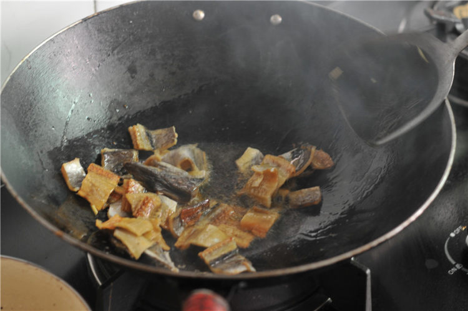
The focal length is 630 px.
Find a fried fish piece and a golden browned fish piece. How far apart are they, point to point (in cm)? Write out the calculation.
Fried fish piece: pixel (166, 180), depth ≈ 47.7 cm
Golden browned fish piece: pixel (98, 186), depth ≈ 46.2 cm
Difference in the image plane ≈ 4.8 cm
Depth difference = 47.7 - 46.2 = 1.5 cm
Total distance = √(difference in the image plane² + depth difference²) = √(4.8² + 1.5²) = 5.0 cm
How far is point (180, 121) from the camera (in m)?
0.554
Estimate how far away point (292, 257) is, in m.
0.443
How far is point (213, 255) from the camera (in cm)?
42.5
